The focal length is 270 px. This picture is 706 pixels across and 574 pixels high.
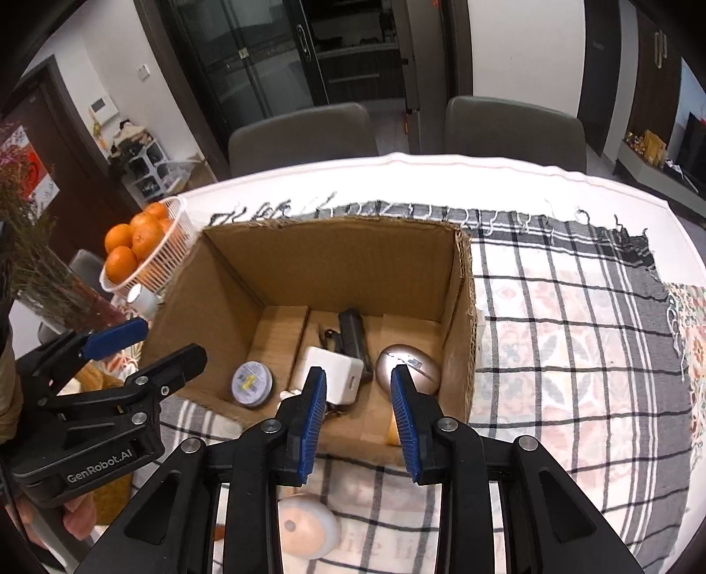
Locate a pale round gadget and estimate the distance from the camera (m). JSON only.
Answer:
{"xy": [306, 532], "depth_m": 0.175}

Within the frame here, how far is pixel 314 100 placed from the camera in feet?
3.704

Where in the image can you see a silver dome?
[412, 364]

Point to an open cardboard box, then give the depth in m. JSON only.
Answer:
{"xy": [212, 300], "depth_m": 0.245}

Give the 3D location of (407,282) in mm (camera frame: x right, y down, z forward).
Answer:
(44, -19, 237)

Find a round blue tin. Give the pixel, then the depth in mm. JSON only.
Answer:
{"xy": [252, 382], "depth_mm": 263}

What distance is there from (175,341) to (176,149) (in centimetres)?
180.7

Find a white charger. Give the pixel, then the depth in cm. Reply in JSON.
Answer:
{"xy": [338, 375], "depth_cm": 23.6}

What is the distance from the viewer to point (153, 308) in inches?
14.29

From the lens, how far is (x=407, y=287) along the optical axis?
24.3 centimetres

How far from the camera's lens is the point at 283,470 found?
64 millimetres

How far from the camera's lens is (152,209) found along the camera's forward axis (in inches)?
17.63

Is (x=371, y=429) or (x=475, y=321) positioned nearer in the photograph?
(x=475, y=321)

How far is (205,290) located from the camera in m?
0.235

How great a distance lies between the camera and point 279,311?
0.328 m

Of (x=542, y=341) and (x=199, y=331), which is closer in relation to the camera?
(x=199, y=331)

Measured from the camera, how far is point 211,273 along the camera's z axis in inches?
9.47

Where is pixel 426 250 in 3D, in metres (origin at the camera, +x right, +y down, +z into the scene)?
(0.051, -0.040, 0.194)

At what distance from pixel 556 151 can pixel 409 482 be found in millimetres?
698

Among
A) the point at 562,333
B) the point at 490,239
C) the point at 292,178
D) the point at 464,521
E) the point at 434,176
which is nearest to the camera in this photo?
the point at 464,521

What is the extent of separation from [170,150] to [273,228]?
185.1 centimetres

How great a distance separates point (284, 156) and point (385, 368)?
0.545 m
